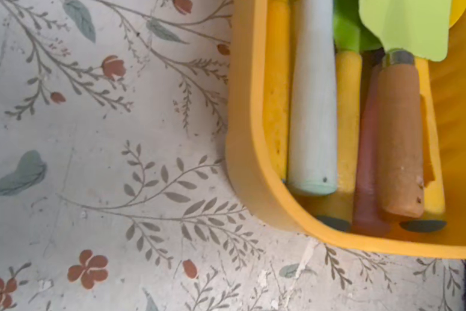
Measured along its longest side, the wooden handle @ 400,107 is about 0.080 metres.
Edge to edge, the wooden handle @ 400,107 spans 0.022 metres.
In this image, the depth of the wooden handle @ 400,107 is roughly 0.215 metres.
